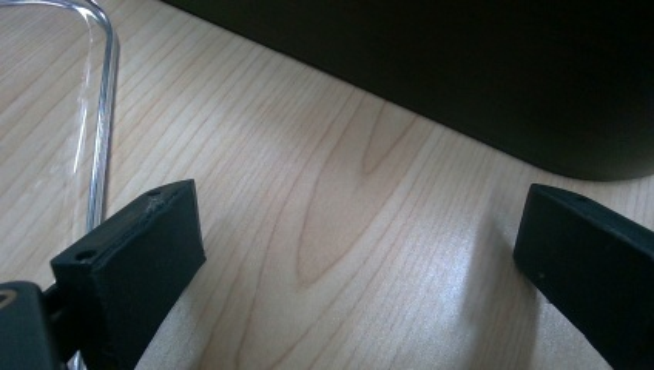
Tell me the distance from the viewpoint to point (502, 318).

88 millimetres.

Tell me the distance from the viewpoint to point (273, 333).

87 millimetres.

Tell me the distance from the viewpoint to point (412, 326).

88 millimetres.

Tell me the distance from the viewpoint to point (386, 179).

106 millimetres.

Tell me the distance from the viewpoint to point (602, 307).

64 millimetres.

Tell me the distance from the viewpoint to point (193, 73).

124 millimetres.

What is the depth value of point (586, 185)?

105 millimetres.

